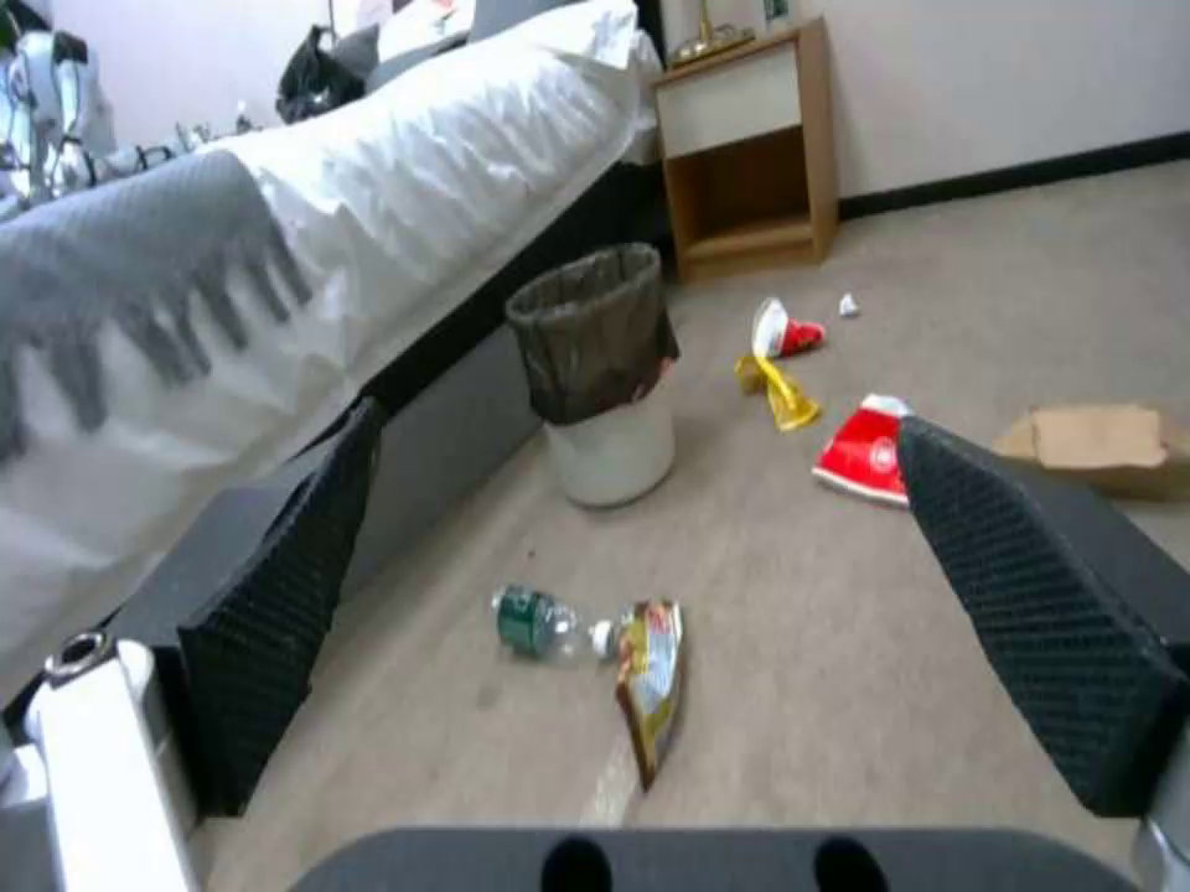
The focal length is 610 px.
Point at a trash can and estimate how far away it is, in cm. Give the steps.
Location: (589, 320)
Edges: (530, 399), (676, 358)
Apparent span = √((676 − 530)² + (399 − 358)²) = 152 px
True span ≈ 22.8 cm
Depth = focal length × true span / apparent span = 610 × 22.8 / 152 = 91.5 cm
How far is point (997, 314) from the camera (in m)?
1.080
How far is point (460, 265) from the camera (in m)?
1.042
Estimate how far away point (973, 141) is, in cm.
153.3
